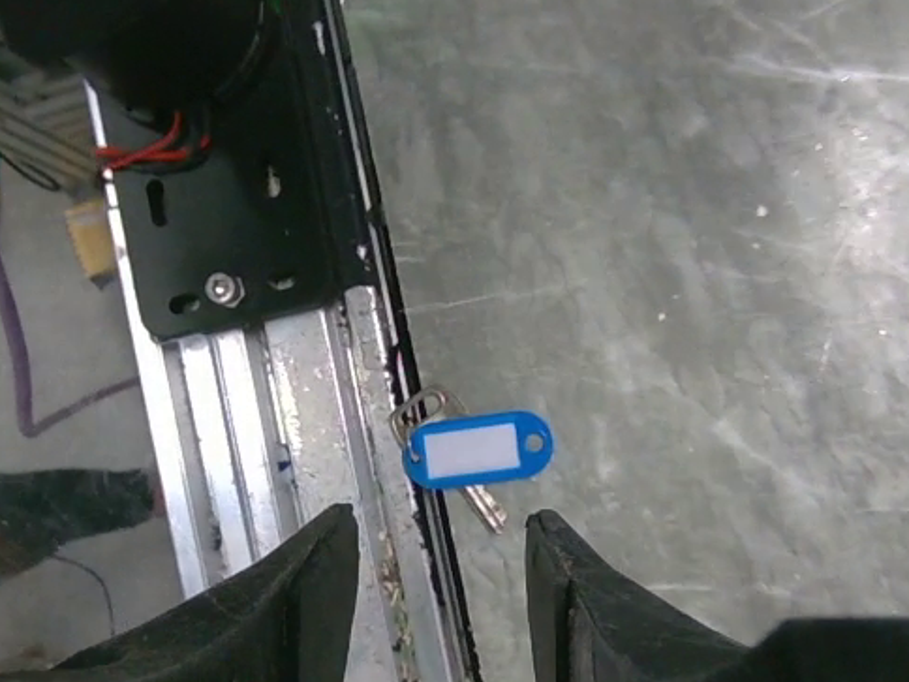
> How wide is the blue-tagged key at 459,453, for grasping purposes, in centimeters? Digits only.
2.3
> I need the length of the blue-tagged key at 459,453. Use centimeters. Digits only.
5.0
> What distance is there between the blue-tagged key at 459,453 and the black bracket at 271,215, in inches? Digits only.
3.9
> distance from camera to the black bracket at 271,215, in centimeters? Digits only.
24.2
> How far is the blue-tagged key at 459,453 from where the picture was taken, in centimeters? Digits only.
24.3
